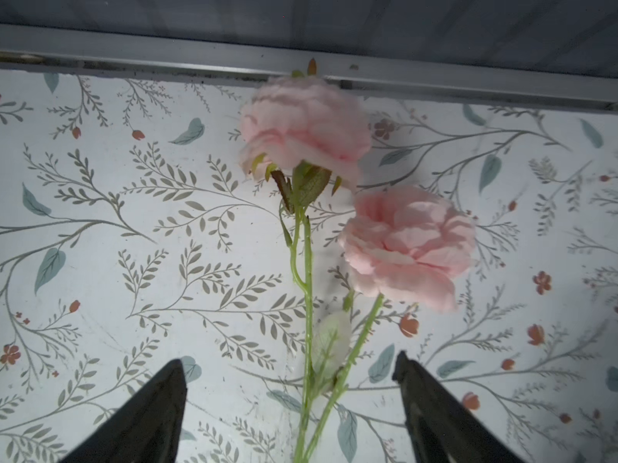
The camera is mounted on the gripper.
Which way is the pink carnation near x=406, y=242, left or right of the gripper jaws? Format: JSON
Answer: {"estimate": "right"}
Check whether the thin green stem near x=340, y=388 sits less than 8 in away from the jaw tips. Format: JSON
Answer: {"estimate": true}
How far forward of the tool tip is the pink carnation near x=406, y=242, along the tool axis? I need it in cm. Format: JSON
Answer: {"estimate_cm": 7.3}
